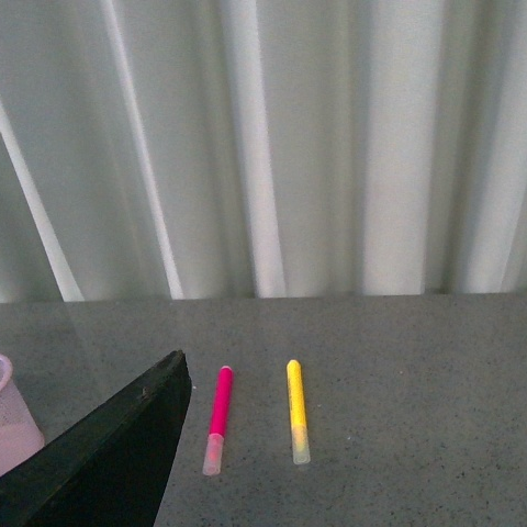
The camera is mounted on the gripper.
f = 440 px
Say the move that gets the fingers lined up with the yellow marker. Roughly is fine.
Left 4 centimetres and down 29 centimetres.
Say the move that gets the fingers lined up with the pink pen. Roughly is fine.
Left 12 centimetres and down 29 centimetres.
I need the approach-axis distance from the fingertips to the yellow marker. Roughly is fine.
Approx. 24 centimetres.
What distance along the pointing axis separates the jaws from the pink pen? Roughly is fine.
Approx. 26 centimetres.
